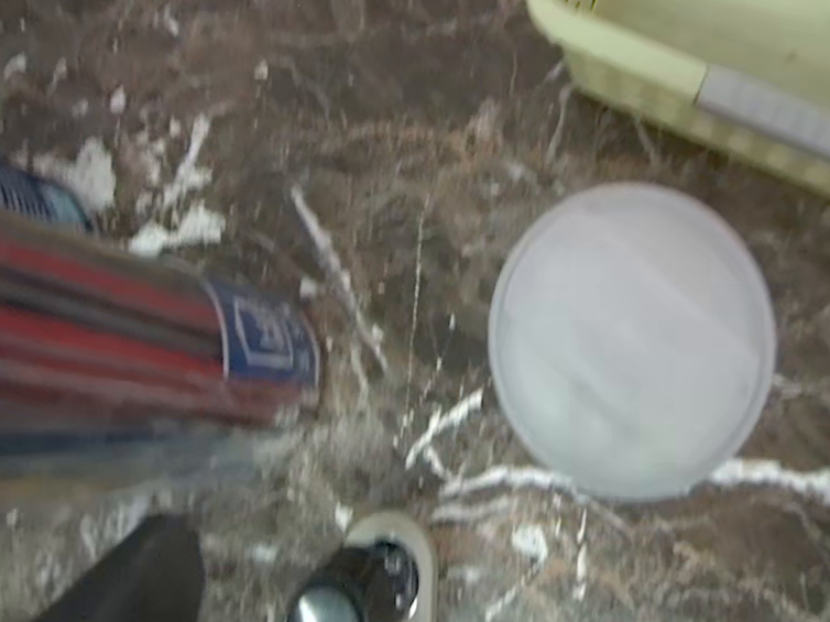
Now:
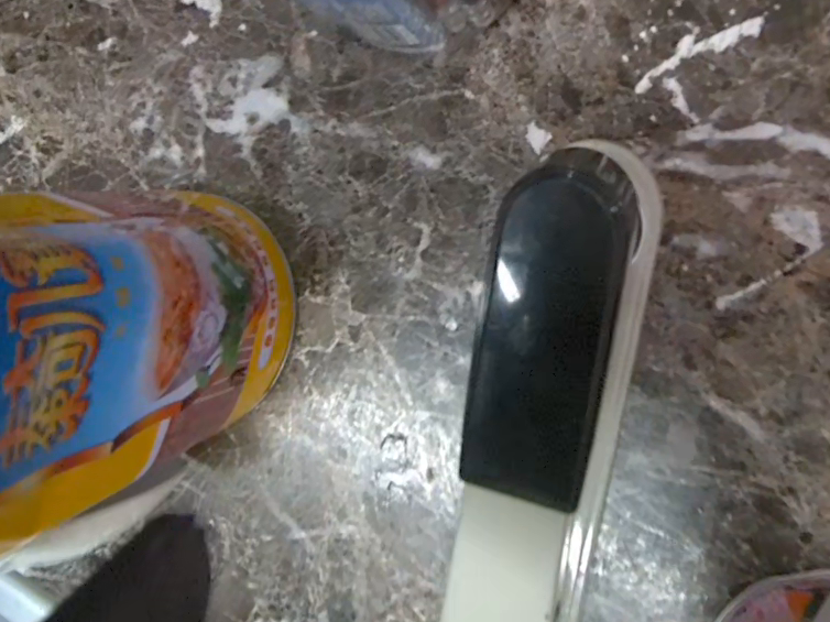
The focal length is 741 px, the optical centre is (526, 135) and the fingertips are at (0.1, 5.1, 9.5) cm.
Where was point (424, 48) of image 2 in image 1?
[254, 464]
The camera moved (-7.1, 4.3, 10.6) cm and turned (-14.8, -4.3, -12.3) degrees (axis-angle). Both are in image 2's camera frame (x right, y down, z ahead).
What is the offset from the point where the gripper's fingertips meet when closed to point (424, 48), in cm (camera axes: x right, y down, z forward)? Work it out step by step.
Match in image 1: (254, 464)
Lens distortion: small, but non-square pixels can throw off triangulation
Estimated depth ≈ 20.7 cm
Right of the camera ≈ -2.9 cm
Down from the camera ≈ -2.2 cm
Offset = (right, down, depth) - fingertips = (-2.9, -2.2, 20.7) - (0.1, 5.1, 9.5) = (-3.0, -7.3, 11.2) cm
Is that point where the fingertips would close? no
